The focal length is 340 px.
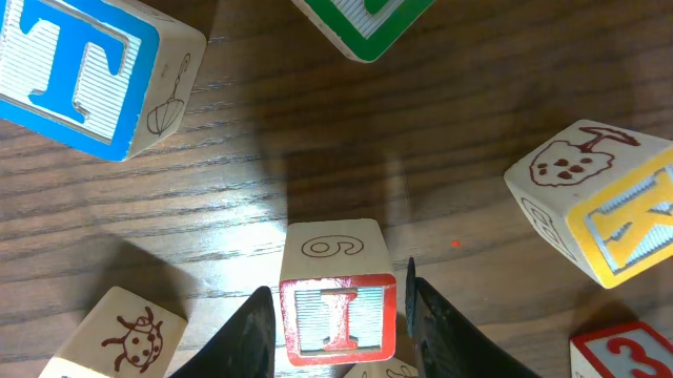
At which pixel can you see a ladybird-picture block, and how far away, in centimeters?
[121, 336], 10.5 centimeters

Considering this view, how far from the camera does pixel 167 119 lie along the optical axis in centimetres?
8.7

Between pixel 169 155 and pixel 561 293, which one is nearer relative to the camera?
pixel 169 155

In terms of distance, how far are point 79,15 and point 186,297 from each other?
0.094m

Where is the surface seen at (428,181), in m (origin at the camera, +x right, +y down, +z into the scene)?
(0.031, -0.002, 0.110)

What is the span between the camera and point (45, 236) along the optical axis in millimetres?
111

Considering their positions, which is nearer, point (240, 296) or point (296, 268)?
point (296, 268)

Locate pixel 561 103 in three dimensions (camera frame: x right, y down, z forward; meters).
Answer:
(0.070, -0.026, 0.103)

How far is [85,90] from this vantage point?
0.220 feet

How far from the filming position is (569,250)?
3.77 inches

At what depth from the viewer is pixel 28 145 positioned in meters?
0.100

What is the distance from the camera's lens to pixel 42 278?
0.382 ft

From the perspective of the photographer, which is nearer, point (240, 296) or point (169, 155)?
point (169, 155)

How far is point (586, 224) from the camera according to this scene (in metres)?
0.083

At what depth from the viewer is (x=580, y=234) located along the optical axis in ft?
0.275

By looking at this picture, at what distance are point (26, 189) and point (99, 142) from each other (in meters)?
0.058

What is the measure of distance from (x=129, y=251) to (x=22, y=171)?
3.9 centimetres

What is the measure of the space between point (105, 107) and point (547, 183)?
0.108 metres
